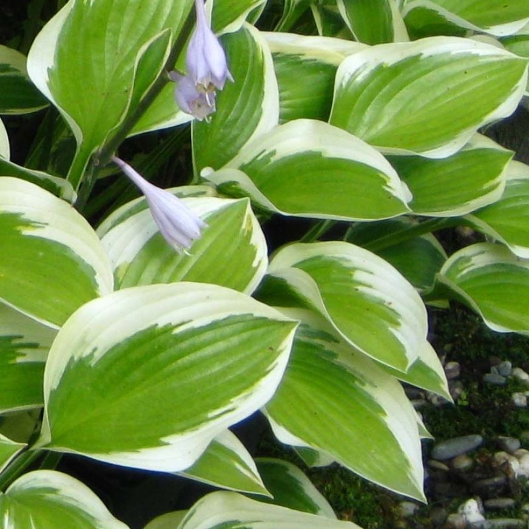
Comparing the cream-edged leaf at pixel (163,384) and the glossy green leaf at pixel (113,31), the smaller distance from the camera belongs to the cream-edged leaf.
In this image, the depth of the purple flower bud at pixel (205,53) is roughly 52cm.
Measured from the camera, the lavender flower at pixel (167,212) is 59cm away.
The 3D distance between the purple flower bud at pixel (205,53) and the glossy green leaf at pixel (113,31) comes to 19cm.
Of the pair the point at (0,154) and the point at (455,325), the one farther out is the point at (455,325).
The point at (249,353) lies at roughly 60cm from the camera.
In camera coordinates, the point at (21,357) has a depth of 63cm.
